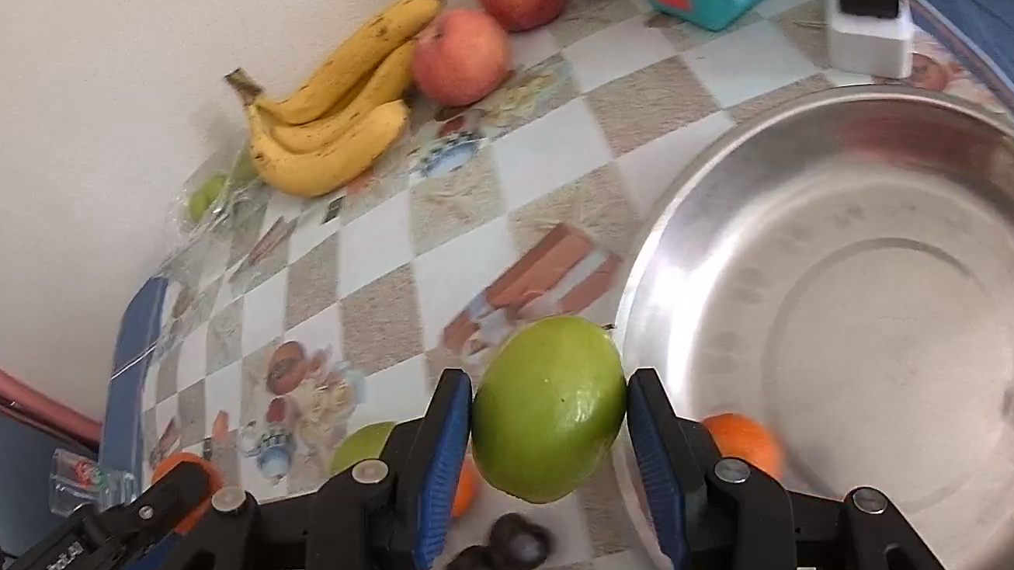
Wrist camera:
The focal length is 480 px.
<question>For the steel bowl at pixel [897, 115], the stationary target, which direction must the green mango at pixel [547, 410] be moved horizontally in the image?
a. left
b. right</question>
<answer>b</answer>
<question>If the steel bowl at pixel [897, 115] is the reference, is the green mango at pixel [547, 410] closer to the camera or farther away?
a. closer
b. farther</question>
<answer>a</answer>
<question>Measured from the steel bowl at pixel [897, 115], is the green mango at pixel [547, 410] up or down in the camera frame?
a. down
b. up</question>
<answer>a</answer>
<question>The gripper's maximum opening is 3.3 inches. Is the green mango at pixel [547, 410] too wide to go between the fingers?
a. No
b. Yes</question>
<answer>a</answer>
